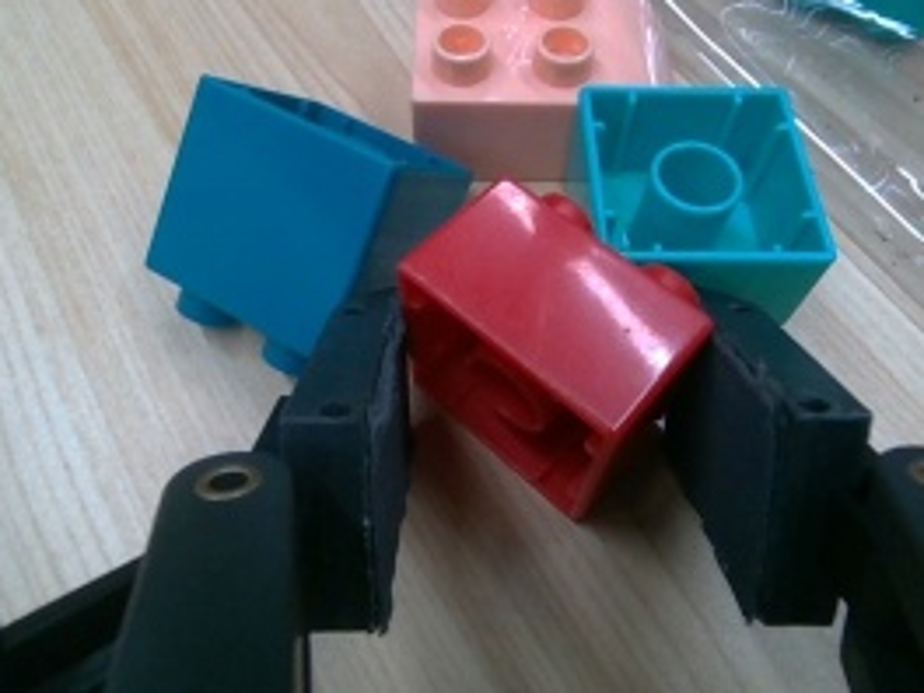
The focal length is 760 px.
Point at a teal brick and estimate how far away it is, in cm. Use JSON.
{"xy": [698, 190], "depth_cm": 11.3}
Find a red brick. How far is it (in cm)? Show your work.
Position in the image: (551, 341)
Endpoints: (417, 249), (651, 415)
Apparent size = sqrt((651 - 417)**2 + (415 - 249)**2) = 287 px
True size ~ 2.8 cm
Distance from the camera = focal length * true size / apparent size = 760 * 2.8 / 287 = 7.4 cm
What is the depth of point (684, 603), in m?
0.098
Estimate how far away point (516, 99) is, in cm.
11.6
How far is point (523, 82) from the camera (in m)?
0.118
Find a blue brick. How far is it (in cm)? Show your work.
Position in the image: (267, 215)
Endpoints: (229, 323), (335, 110)
Apparent size = sqrt((335 - 229)**2 + (323 - 110)**2) = 238 px
True size ~ 3.2 cm
Distance from the camera = focal length * true size / apparent size = 760 * 3.2 / 238 = 10.2 cm
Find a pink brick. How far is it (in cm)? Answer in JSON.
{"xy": [519, 40], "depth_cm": 12.3}
